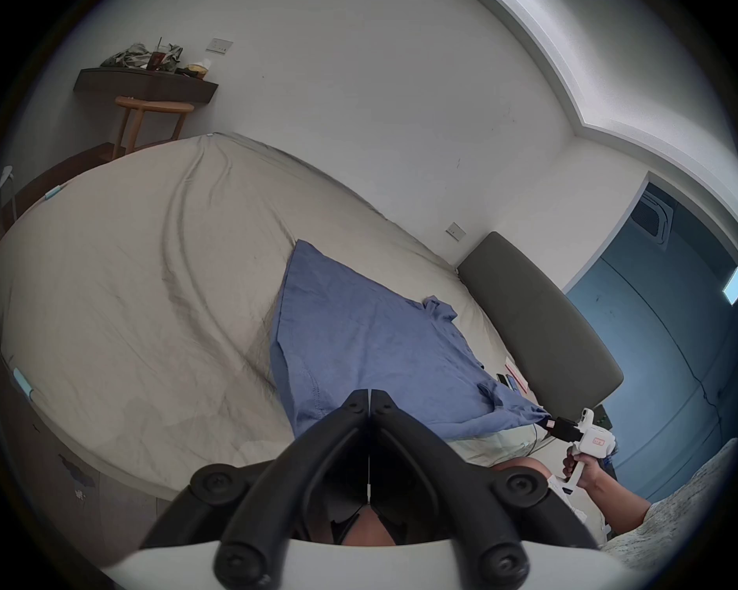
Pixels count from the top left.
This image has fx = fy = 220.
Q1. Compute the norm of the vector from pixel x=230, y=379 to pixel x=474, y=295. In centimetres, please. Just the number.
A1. 164.6

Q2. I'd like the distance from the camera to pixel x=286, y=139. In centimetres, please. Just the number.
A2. 106.7

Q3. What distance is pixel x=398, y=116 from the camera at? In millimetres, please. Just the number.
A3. 1062

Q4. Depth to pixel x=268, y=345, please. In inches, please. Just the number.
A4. 11.8

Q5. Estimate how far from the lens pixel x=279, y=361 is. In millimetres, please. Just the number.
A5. 282

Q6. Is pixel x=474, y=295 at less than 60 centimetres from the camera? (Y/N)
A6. N

